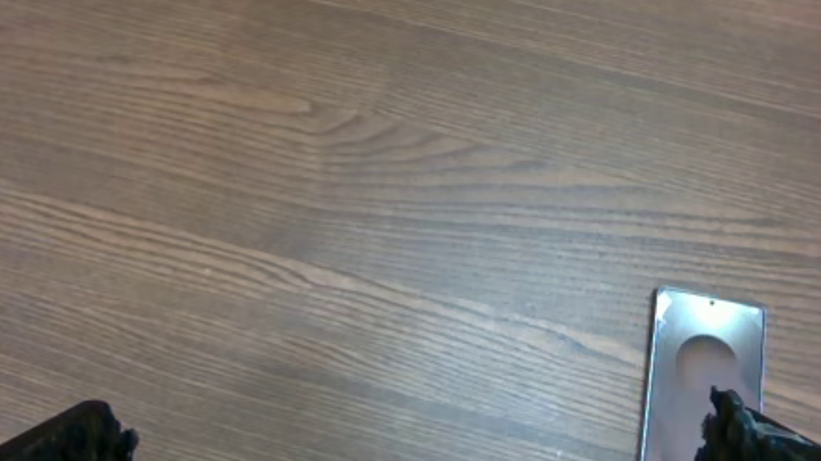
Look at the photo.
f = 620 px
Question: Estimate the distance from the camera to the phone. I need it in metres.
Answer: Approximately 0.433 m

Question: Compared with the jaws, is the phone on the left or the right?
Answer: Right

